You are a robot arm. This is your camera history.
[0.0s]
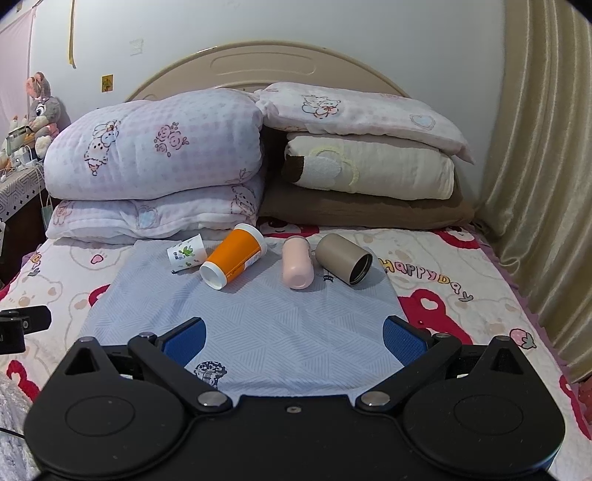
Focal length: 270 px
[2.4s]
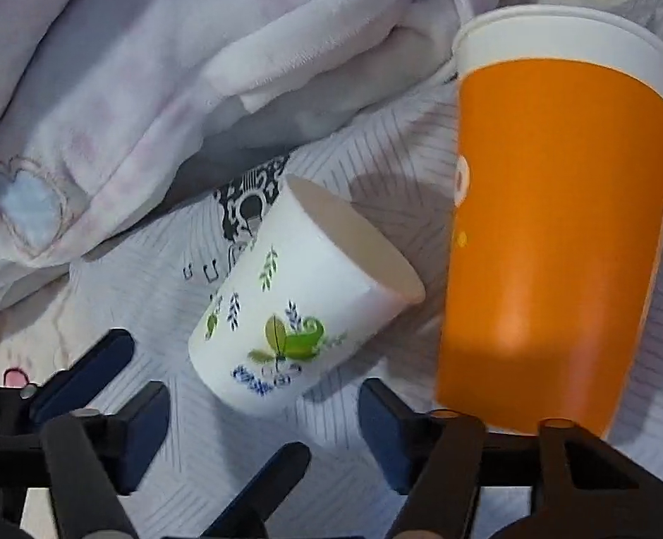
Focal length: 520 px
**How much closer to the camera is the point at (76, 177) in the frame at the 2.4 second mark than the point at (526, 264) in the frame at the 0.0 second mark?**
56.1 cm.

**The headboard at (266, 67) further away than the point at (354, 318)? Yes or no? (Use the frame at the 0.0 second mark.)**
Yes.

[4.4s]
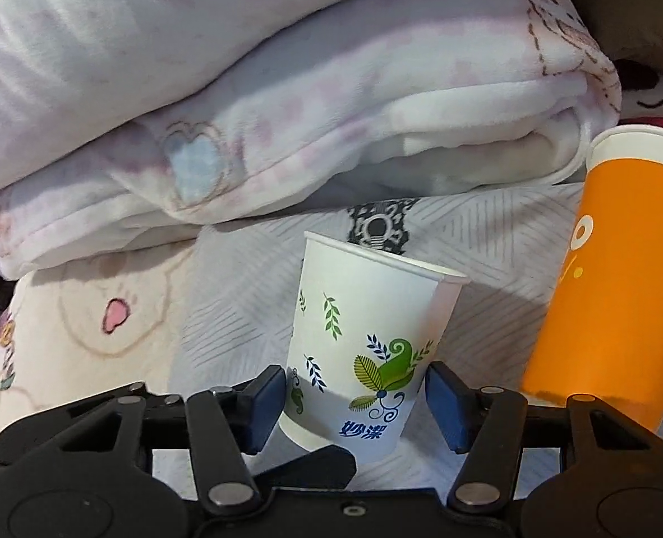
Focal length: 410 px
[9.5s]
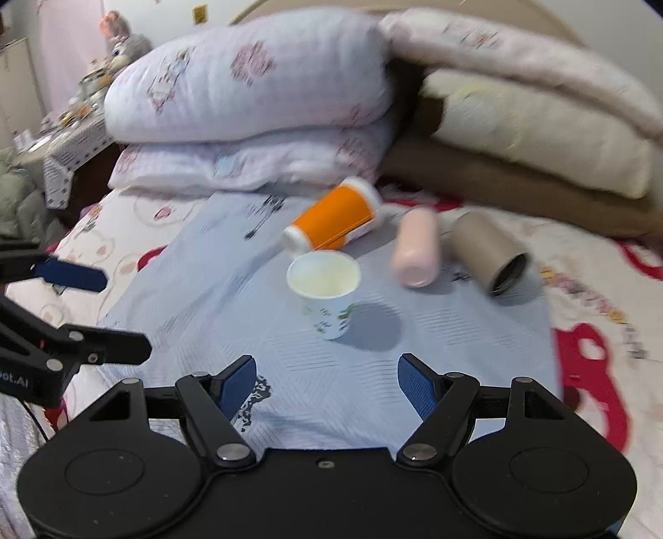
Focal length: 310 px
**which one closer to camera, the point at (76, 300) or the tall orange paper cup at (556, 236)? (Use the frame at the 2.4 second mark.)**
The tall orange paper cup at (556, 236).

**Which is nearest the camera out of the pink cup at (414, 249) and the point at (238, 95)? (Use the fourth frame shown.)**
The pink cup at (414, 249).

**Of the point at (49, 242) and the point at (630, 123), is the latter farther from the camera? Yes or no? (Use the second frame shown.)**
No.

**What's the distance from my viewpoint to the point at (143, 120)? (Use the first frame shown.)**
~51.8 cm.

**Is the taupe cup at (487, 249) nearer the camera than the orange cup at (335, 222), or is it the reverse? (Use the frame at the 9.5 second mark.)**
The taupe cup.

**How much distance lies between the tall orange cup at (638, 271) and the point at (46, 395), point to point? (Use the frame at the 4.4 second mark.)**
~49.2 cm.

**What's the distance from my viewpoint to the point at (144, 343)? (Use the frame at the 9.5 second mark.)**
~13.8 cm.

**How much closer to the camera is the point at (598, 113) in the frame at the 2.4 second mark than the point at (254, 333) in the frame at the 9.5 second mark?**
23.1 cm.

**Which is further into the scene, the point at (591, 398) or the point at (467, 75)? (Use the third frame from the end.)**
The point at (467, 75).

